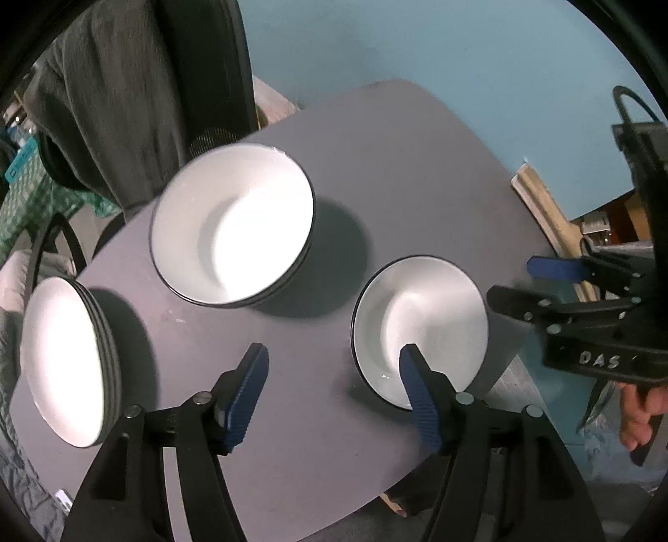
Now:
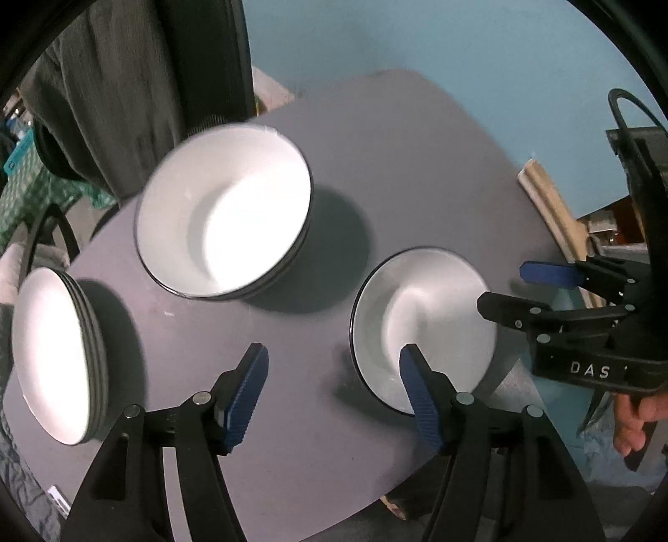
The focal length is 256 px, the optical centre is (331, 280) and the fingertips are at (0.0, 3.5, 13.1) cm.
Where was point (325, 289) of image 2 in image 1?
[327, 295]
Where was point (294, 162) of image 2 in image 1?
[297, 178]
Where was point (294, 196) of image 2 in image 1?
[297, 210]
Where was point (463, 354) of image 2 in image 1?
[460, 354]
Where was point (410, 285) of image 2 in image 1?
[407, 290]
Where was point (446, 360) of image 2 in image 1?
[445, 359]
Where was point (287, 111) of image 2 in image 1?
[288, 124]
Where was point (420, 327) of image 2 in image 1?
[418, 329]
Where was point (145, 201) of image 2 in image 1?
[158, 216]
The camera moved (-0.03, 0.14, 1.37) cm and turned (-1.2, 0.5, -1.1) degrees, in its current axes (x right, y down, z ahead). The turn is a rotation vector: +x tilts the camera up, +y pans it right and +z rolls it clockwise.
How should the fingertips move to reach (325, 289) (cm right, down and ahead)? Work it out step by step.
Match in image 1: (327, 295)
Lens distortion: small
Without the rotation = (327, 295) rotated by (1.2, -0.5, 1.1) degrees = (325, 290)
Shift in y = 290 − 289 = 1 px, too small to triangulate
Estimated depth ≈ 19.6 cm
Right of the camera = (x − centre x) × depth ÷ focal length = (325 − 331) × 19.6 ÷ 256 = -0.5 cm
Down from the camera = (y − centre y) × depth ÷ focal length = (289 − 280) × 19.6 ÷ 256 = 0.7 cm
From the fingertips = (right, down, depth) − fingertips = (-0.5, 0.7, 19.6) − (0.0, 3.5, 13.1) = (-0.5, -2.8, 6.5) cm
Would the fingertips close on that exact spot? no
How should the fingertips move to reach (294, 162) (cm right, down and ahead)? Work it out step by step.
Match in image 1: (297, 178)
Lens distortion: too large to triangulate
Estimated depth ≈ 13.7 cm
Right of the camera ≈ -2.2 cm
Down from the camera ≈ -6.9 cm
From the fingertips = (right, down, depth) − fingertips = (-2.2, -6.9, 13.7) − (0.0, 3.5, 13.1) = (-2.2, -10.4, 0.6) cm
Would the fingertips close on that exact spot? no
